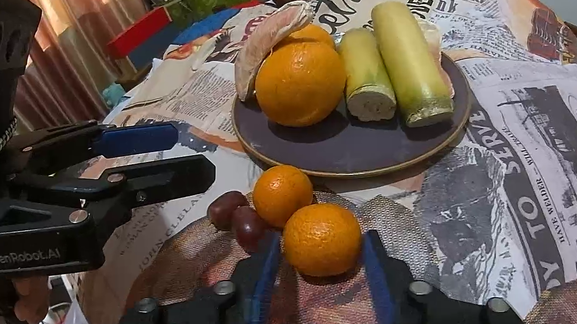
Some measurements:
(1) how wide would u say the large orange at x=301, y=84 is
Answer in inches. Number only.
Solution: 2.6
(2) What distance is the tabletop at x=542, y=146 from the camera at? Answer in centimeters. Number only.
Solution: 14.3
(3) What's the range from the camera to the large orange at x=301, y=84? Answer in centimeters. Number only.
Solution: 15.8
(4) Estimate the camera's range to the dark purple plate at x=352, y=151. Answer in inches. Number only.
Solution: 6.9
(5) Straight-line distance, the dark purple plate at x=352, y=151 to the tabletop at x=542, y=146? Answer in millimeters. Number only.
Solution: 144
